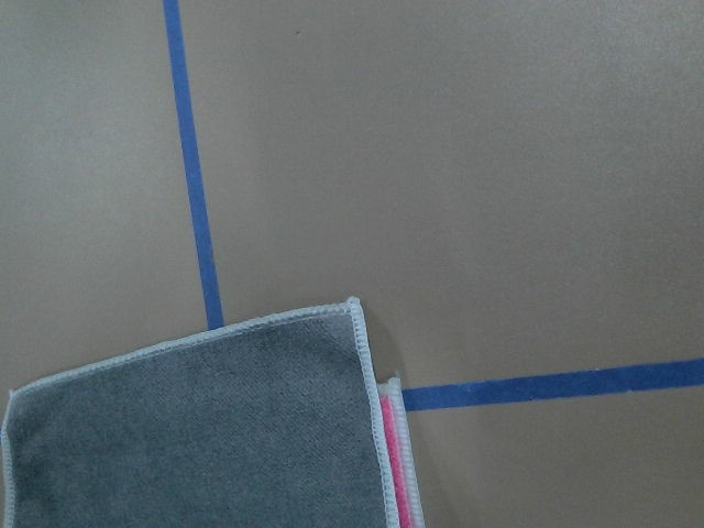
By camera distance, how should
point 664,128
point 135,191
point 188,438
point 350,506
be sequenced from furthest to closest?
point 135,191 → point 188,438 → point 350,506 → point 664,128

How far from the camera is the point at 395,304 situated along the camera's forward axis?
0.236 metres

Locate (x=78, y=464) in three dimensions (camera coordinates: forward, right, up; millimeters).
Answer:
(295, -159, -118)

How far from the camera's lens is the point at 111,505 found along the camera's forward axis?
284 millimetres

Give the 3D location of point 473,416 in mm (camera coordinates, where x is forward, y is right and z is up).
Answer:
(221, 53, -67)

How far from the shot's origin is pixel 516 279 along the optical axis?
0.713 feet

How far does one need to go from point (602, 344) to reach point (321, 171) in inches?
5.83

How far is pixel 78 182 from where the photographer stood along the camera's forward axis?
1.016ft

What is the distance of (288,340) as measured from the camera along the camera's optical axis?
0.821 ft

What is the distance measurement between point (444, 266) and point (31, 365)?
0.267m

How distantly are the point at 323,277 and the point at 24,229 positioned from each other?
8.36 inches

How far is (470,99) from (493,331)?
4.09 inches

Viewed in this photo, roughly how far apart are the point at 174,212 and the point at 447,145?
0.154m

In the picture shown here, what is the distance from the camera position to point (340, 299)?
9.68 inches

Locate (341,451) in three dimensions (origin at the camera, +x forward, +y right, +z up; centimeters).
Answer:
(23.7, -0.5, -8.9)

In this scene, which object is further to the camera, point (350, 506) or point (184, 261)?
point (184, 261)

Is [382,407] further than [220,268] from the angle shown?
No

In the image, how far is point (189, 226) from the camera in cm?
27.9

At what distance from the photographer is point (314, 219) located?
0.252 metres

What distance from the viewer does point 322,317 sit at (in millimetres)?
242

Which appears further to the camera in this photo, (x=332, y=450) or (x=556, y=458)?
(x=332, y=450)

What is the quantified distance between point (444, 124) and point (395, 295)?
0.081 m

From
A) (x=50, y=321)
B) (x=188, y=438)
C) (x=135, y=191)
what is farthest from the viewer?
(x=50, y=321)
